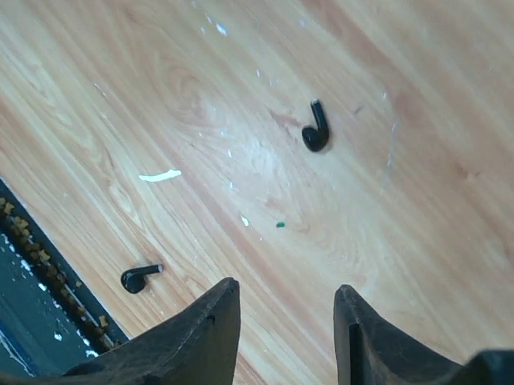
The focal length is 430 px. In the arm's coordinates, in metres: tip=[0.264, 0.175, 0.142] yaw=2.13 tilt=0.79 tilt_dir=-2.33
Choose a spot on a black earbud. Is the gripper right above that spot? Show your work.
Black earbud: pixel (317, 135)
Spot straight below the gripper: (345, 241)
Gap right in the image ≈ -0.017 m
Gap up in the image ≈ 0.066 m
Image right, in the arm's axes = (cos(yaw), sin(yaw)) = (cos(2.13), sin(2.13)) = (-0.531, 0.848)
Image up, in the arm's axes = (-sin(yaw), cos(yaw)) = (-0.848, -0.531)
Move = gap right · image right + gap up · image up = -0.017 · (-0.531, 0.848) + 0.066 · (-0.848, -0.531) = (-0.047, -0.049) m
New position = tip + move = (0.264, 0.175) + (-0.047, -0.049) = (0.217, 0.126) m
Distance to move = √((-0.047)² + (-0.049)²) = 0.068 m
Lined up (within 0.02 m)? 0.068 ≥ 0.02, so no
